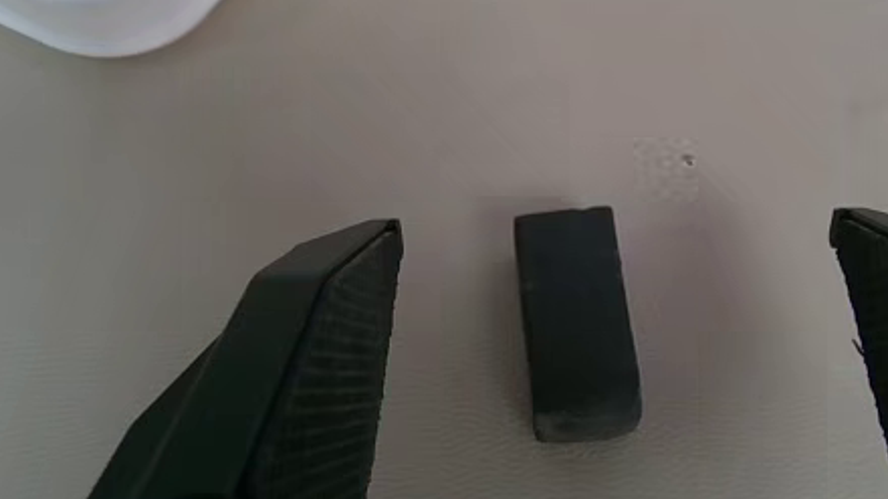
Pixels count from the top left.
Range to the small black block? Answer in a sentence.
As far as I can tell, the small black block is 117 mm from the camera.
Can I get the width of the small black block? Answer in a sentence.
A grasp on the small black block requires a jaw opening of about 16 mm.
How far does the small black block extend at its longest? Answer in a sentence.
At full length, the small black block measures close to 34 mm.
